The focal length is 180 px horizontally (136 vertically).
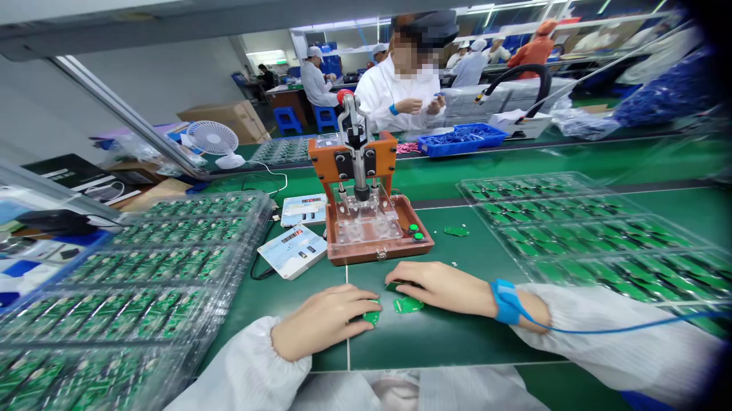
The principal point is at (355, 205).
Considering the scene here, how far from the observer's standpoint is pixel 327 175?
0.908 feet

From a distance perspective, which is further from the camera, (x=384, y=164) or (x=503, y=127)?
(x=503, y=127)

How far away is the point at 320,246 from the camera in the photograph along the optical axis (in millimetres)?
379

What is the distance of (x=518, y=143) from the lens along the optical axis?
2.567 ft

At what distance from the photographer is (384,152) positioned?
0.836ft

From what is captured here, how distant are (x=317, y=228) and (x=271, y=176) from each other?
430 mm

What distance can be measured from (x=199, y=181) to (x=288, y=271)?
0.771 metres

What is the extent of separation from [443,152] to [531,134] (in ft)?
1.430

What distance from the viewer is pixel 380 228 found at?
1.130 feet

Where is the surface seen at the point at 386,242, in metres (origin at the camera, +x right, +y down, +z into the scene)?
(0.056, 0.090, 0.325)

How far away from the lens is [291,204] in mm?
488

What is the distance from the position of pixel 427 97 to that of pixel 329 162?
93.3 centimetres

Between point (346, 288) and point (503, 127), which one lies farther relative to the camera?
point (503, 127)

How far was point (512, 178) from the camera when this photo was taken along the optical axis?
0.522 metres

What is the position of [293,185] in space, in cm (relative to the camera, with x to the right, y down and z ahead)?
(-22.2, -9.4, 63.8)

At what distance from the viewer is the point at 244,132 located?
5.853 feet

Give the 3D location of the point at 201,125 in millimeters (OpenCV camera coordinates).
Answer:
(-545, -376, 635)

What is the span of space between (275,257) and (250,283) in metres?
0.077

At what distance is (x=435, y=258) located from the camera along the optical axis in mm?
366

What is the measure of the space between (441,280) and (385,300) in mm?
127
